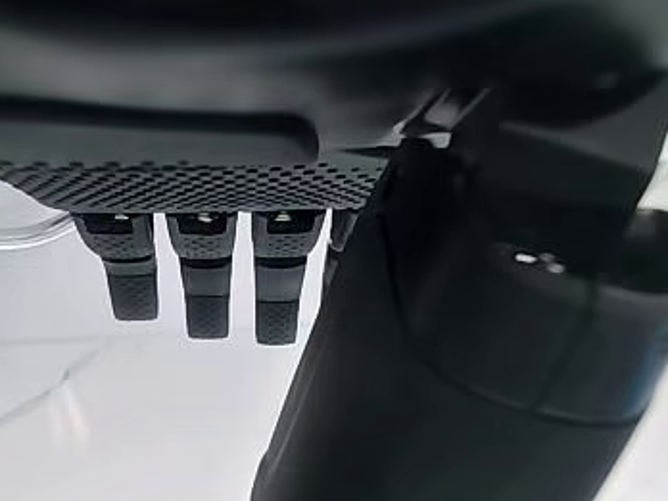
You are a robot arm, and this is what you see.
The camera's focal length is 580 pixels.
Question: Can you tell how far the spot at pixel (546, 164) is from the camera? In mm, please.
Answer: 63 mm.

Question: I'd like the distance from the camera to the spot at pixel (302, 242). In mm, please.
Answer: 158 mm.

Question: Depth to the spot at pixel (361, 477), please. In mm, please.
Answer: 71 mm.

Question: Say whether the spot at pixel (630, 381) is located less than 30 mm from the camera that shot this.
Answer: No.

